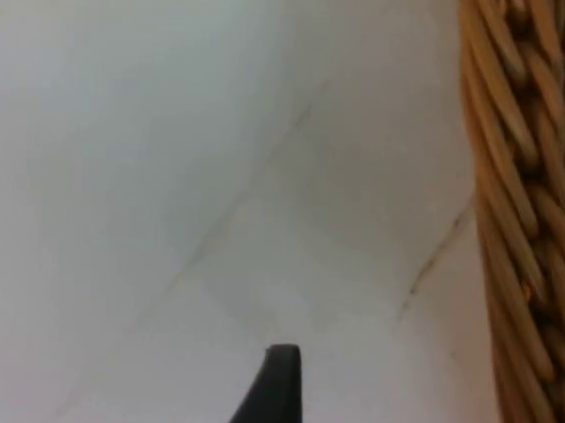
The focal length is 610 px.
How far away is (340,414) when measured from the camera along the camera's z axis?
0.550 ft

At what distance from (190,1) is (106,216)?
2.63 inches

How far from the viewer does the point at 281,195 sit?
17.3cm

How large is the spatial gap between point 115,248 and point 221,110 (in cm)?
5.0

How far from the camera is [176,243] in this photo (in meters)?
0.17

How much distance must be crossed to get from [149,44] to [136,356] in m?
0.09

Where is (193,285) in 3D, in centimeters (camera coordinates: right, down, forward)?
(-2.5, 2.1, 17.2)

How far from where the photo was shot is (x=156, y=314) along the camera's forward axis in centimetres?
17.2

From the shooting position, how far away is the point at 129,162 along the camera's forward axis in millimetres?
176

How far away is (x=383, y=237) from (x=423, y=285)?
0.02m

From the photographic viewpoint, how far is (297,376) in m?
0.14

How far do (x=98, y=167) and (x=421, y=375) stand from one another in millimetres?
108

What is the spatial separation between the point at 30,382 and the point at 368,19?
139mm

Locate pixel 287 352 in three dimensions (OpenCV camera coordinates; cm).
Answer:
(0.1, 3.2, 14.0)

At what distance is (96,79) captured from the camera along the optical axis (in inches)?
7.03

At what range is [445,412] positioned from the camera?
0.545ft

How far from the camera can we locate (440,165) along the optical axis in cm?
17.0

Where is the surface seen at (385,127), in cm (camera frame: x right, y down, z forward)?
(2.9, -2.4, 17.2)
